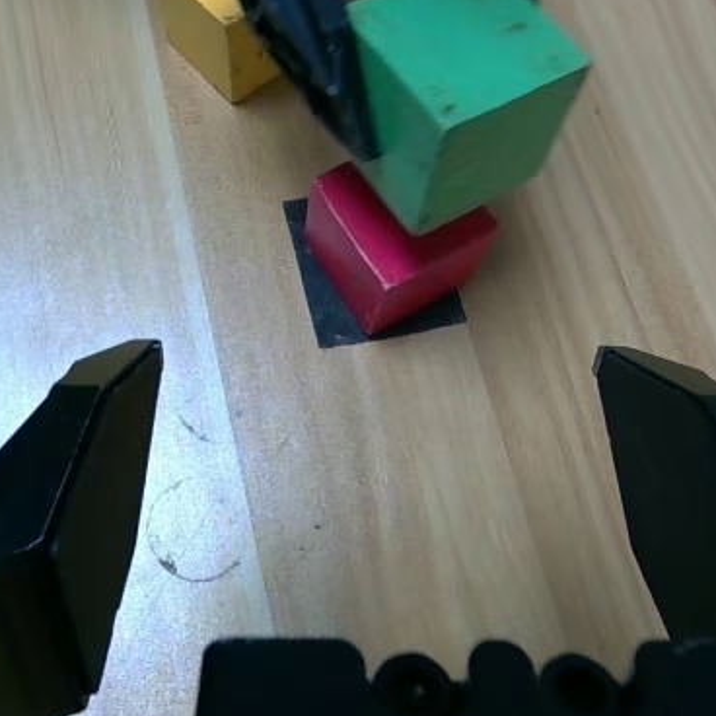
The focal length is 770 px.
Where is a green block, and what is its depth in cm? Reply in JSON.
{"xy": [473, 78], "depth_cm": 16.2}
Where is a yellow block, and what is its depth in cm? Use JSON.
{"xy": [211, 32], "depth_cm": 24.2}
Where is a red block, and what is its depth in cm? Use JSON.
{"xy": [388, 273], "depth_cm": 20.5}
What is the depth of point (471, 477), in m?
0.225
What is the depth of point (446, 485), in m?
0.223
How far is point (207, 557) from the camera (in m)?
0.213
